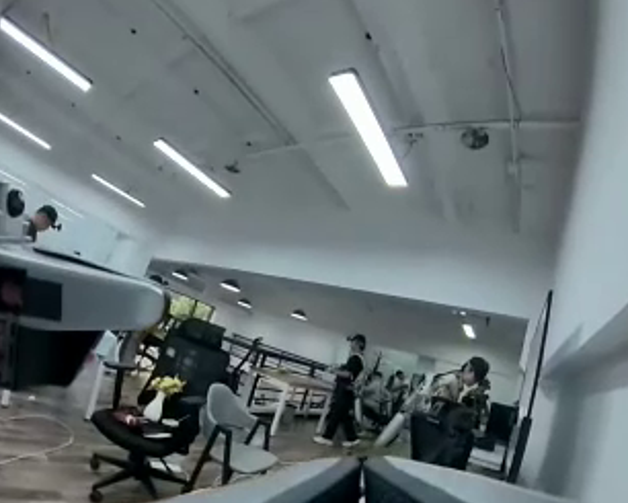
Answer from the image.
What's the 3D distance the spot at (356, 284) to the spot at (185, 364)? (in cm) About 251 centimetres, straight-line.
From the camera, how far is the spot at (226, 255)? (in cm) The spot at (226, 255) sits about 584 centimetres away.
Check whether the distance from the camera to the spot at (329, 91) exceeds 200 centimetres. Yes.
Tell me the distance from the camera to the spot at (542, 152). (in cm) It's about 198 centimetres away.
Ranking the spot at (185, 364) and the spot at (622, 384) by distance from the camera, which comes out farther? The spot at (185, 364) sits farther back.
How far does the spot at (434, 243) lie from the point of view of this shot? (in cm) About 365 centimetres.
